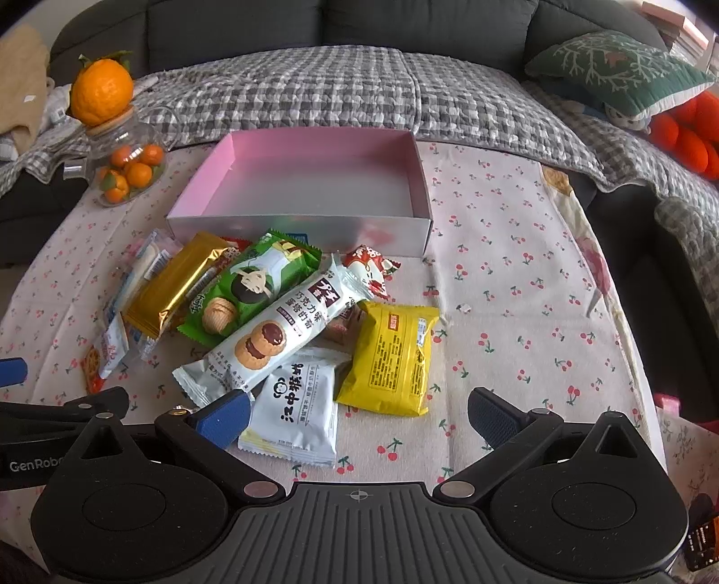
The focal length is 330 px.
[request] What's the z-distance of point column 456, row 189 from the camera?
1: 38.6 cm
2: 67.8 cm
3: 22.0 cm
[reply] 1: 38.6 cm
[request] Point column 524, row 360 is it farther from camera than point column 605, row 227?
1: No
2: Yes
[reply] 1: No
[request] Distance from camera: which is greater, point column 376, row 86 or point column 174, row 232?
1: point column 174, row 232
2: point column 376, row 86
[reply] 2: point column 376, row 86
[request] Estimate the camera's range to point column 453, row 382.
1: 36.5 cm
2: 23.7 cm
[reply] 2: 23.7 cm
